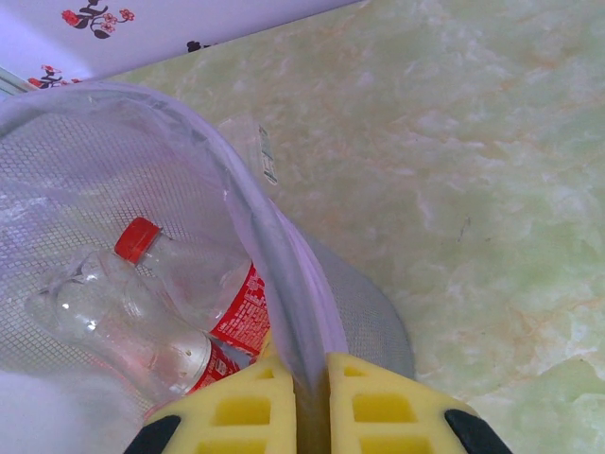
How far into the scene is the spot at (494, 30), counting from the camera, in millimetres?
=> approximately 376 millimetres
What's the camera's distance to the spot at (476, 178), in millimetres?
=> approximately 347 millimetres
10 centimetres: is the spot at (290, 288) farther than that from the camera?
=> nope
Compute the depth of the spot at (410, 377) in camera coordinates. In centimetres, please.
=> approximately 31.9 centimetres
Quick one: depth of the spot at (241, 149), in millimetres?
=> approximately 411 millimetres
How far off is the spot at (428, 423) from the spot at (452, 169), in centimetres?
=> approximately 33.4 centimetres
